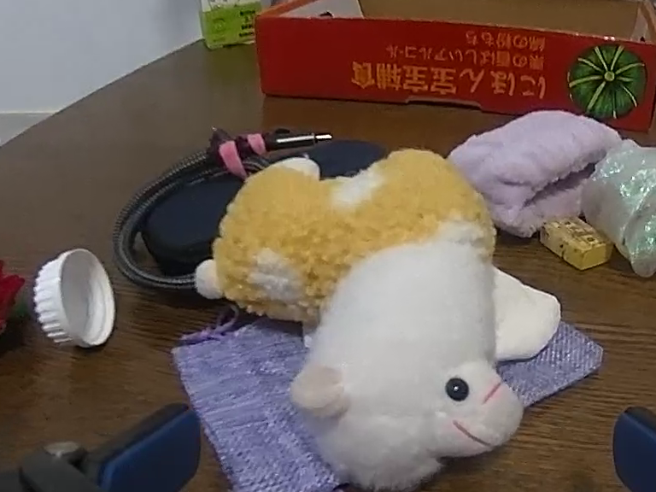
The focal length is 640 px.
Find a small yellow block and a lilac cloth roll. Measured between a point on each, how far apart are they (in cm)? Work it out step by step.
Small yellow block: pixel (575, 241), depth ≈ 29.1 cm
Lilac cloth roll: pixel (532, 166), depth ≈ 29.1 cm
Difference in the image plane ≈ 4.0 cm
Depth difference = 29.1 − 29.1 = 0.0 cm
Distance = √(difference in the image plane² + depth difference²) = √(4.0² + 0.0²) = 4.0 cm
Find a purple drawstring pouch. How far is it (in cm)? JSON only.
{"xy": [254, 401], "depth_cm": 21.1}
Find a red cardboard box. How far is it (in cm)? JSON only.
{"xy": [459, 68], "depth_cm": 45.9}
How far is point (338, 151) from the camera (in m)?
0.341
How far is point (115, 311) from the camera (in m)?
0.265
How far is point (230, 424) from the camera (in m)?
0.199
